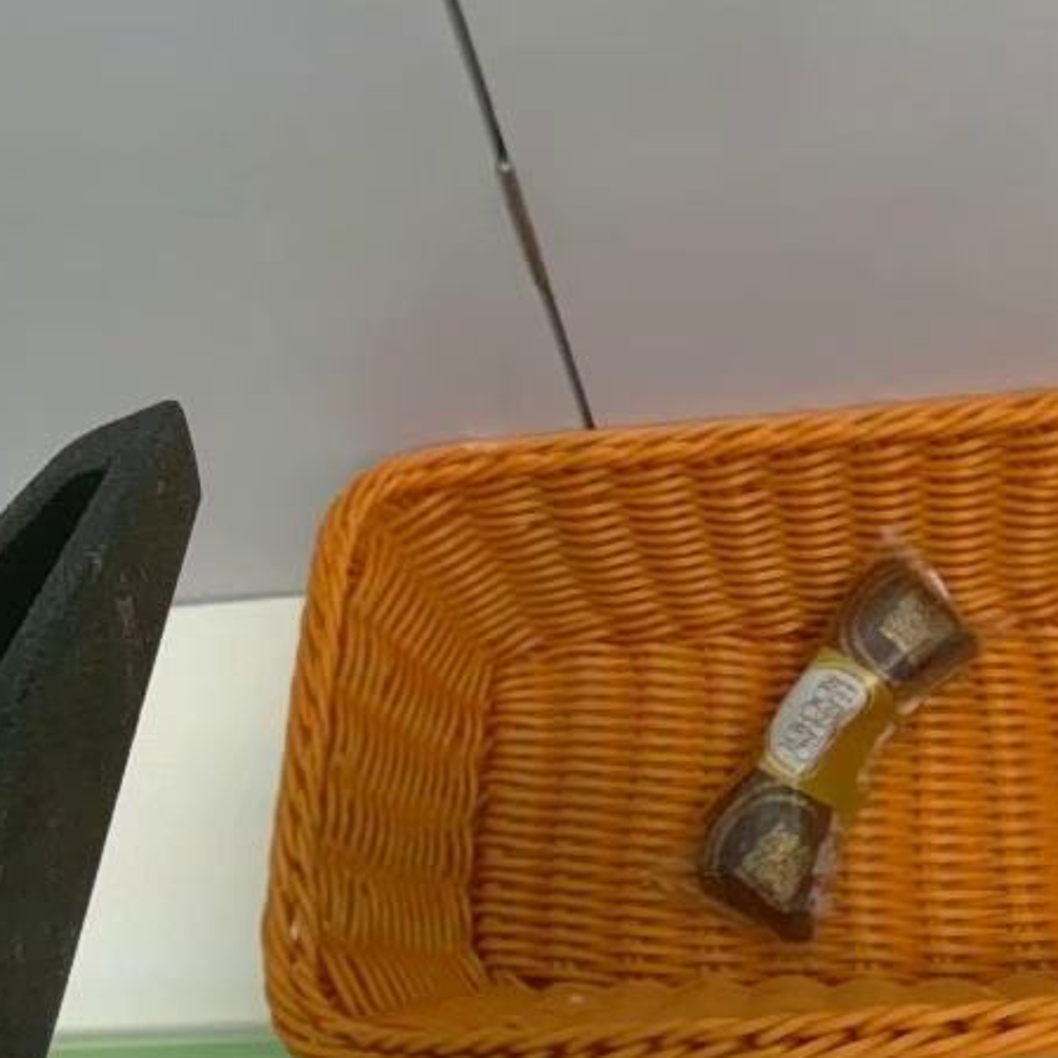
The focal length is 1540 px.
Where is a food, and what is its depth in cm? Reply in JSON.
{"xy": [830, 745], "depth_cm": 45.7}
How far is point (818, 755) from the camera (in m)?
0.455
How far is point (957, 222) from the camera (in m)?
0.417
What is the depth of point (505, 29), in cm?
36.2
